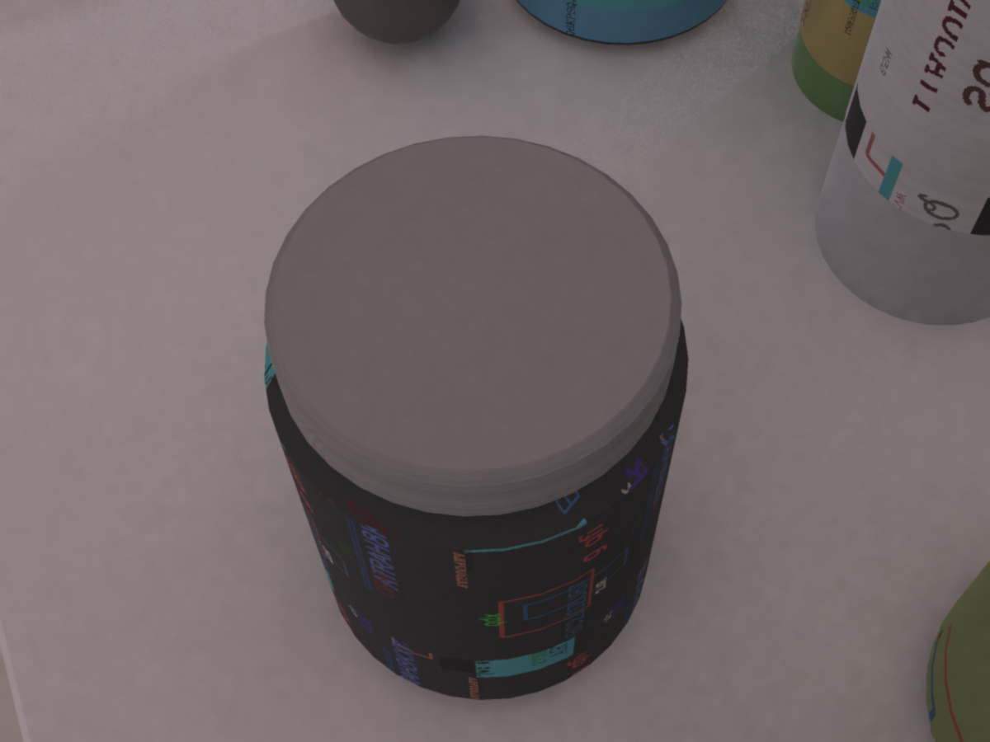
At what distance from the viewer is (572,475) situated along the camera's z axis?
0.208m

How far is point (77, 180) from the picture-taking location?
0.374m

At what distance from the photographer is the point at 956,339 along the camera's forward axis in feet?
1.124

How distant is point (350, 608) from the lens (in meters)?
0.279

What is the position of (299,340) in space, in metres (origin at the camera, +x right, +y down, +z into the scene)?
(-0.032, -0.005, 0.214)

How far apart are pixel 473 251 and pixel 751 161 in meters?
0.173

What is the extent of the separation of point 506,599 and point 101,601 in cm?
12.0

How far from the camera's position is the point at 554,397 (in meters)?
0.208

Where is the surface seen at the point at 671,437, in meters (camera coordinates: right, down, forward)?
(0.030, 0.011, 0.228)

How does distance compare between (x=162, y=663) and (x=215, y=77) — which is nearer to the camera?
(x=162, y=663)

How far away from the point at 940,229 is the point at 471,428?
0.517 feet

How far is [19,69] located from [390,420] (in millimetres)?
246

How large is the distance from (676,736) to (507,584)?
0.277 feet

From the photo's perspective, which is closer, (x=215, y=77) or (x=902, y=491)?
(x=902, y=491)

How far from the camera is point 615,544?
0.240 metres

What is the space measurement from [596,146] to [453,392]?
0.603 feet

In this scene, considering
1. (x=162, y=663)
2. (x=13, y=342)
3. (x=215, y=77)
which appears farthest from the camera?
(x=215, y=77)

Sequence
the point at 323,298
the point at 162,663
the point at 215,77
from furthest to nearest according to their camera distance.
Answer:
the point at 215,77 → the point at 162,663 → the point at 323,298

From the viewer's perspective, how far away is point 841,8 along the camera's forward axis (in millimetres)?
350

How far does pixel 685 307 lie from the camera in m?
0.349

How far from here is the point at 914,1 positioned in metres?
0.274

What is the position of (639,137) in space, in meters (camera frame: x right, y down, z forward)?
(0.041, -0.067, 0.378)

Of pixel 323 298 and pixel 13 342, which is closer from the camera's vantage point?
pixel 323 298
